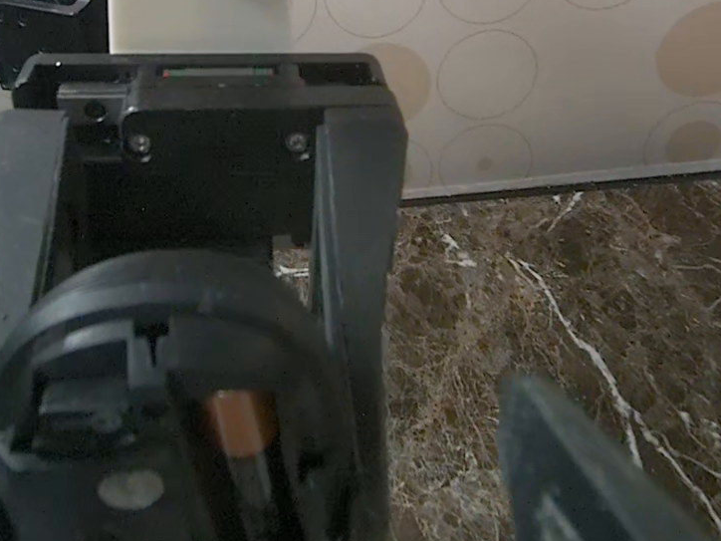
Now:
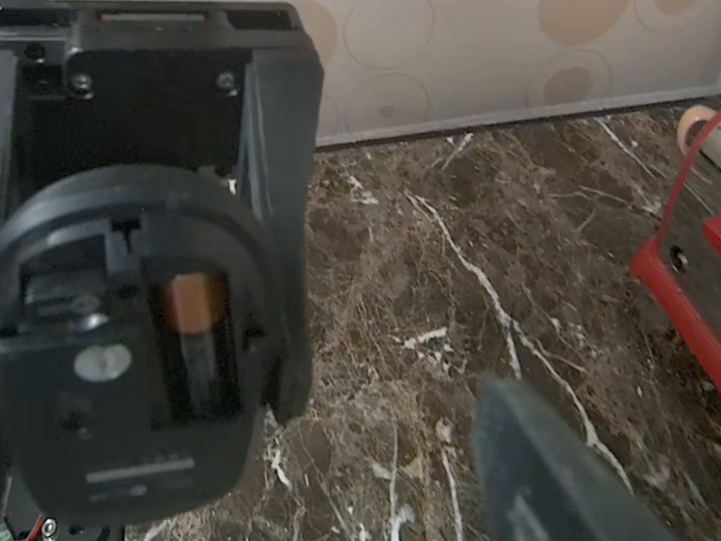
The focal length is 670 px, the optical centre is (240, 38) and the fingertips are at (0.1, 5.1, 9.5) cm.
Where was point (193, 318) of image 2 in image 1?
[240, 439]
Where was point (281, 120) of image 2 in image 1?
[355, 189]
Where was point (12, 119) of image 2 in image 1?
[58, 185]
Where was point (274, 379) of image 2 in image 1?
[342, 512]
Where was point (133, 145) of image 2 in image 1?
[198, 210]
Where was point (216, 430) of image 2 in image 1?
out of view
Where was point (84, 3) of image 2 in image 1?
[145, 58]
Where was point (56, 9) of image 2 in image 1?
[116, 64]
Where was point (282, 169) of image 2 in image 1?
[354, 249]
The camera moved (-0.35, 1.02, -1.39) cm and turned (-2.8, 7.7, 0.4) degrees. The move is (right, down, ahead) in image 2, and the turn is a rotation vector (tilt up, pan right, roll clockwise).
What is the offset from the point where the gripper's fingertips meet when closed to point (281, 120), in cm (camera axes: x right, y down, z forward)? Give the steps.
Same point in image 1: (355, 189)
Lens distortion: small, but non-square pixels can throw off triangulation
Depth by eye ~ 17.1 cm
Right of the camera = (x - centre x) * depth / focal length = (281 - 240) * 17.1 / 670 = 1.0 cm
Down from the camera = (y - centre y) * depth / focal length = (120 - 38) * 17.1 / 670 = 2.1 cm
Offset = (right, down, depth) - fingertips = (1.0, 2.1, 17.1) - (0.1, 5.1, 9.5) = (0.9, -3.0, 7.6) cm
Is that point where the fingertips would close? no
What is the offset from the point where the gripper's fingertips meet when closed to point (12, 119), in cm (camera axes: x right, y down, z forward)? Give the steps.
Same point in image 1: (58, 185)
Lens distortion: small, but non-square pixels can throw off triangulation
Depth by eye ~ 15.9 cm
Right of the camera = (x - centre x) * depth / focal length = (12 - 240) * 15.9 / 670 = -5.4 cm
Down from the camera = (y - centre y) * depth / focal length = (119 - 38) * 15.9 / 670 = 1.9 cm
Offset = (right, down, depth) - fingertips = (-5.4, 1.9, 15.9) - (0.1, 5.1, 9.5) = (-5.5, -3.2, 6.4) cm
Is that point where the fingertips would close? no
